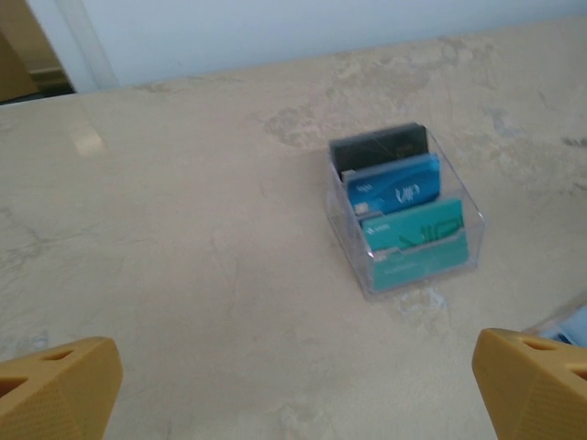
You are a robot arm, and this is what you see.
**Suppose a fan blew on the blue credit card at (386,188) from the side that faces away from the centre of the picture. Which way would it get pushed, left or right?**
left

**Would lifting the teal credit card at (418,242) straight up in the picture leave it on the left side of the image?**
no

